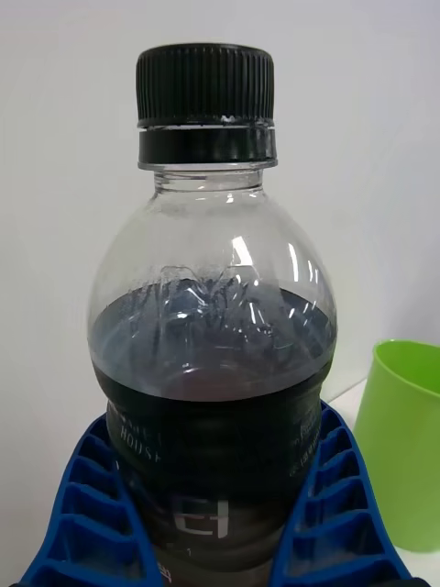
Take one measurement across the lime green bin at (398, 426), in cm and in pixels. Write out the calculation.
Physical span ~ 25.9 cm
Edge pixels: (397, 340), (397, 545)
Span in the image = 545 - 340 = 205 px
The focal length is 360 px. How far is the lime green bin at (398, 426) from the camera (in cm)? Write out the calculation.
Depth = focal length * physical span / span in the image = 360 * 25.9 / 205 = 45.5 cm
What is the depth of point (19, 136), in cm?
23.6
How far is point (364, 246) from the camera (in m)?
0.57
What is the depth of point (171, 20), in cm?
27.7
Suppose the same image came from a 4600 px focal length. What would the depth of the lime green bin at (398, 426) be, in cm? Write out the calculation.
Depth = focal length * physical span / span in the image = 4600 * 25.9 / 205 = 581.2 cm
